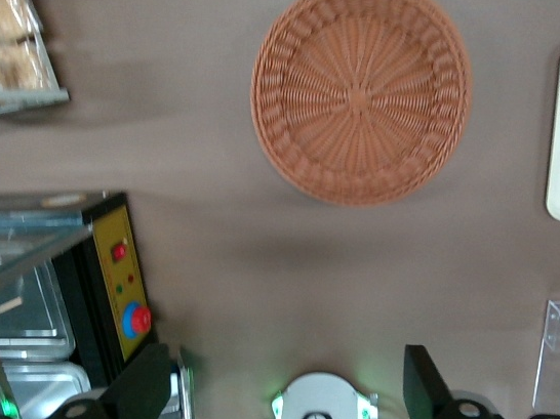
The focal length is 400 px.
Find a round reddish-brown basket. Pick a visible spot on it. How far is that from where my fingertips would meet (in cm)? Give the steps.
Where the fingertips would meet: at (290, 350), depth ≈ 16.3 cm
Round reddish-brown basket: at (361, 90), depth ≈ 56.6 cm
Ahead = object depth - fingertip depth = 56.6 - 16.3 = 40.3 cm
Right of the fingertips ≈ 7.2 cm
Down from the fingertips ≈ -24.2 cm
Straight-line distance = √(ahead² + right² + down²) = √(40.3² + 7.2² + (-24.2)²) = 47.6 cm
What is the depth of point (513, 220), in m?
0.628
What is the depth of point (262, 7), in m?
0.549
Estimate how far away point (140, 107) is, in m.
0.605
